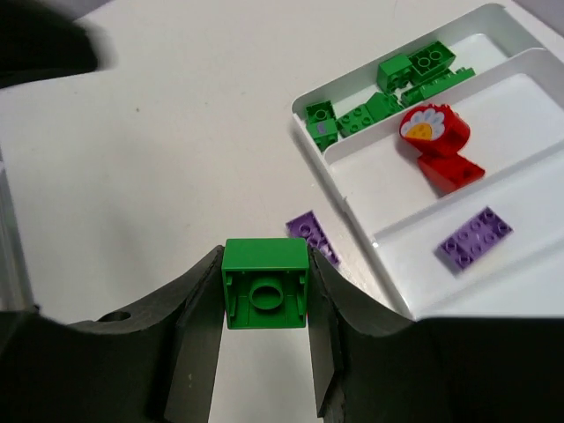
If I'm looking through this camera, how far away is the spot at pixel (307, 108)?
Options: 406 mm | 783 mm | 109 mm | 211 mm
406 mm
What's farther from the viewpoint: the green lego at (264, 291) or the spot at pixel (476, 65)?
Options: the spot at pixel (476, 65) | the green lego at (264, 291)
the spot at pixel (476, 65)
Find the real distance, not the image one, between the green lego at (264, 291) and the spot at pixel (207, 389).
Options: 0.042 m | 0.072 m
0.042 m
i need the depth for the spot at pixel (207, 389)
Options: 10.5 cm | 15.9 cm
10.5 cm
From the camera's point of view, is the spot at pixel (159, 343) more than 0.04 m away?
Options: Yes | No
Yes
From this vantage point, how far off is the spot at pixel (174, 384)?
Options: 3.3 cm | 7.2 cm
7.2 cm
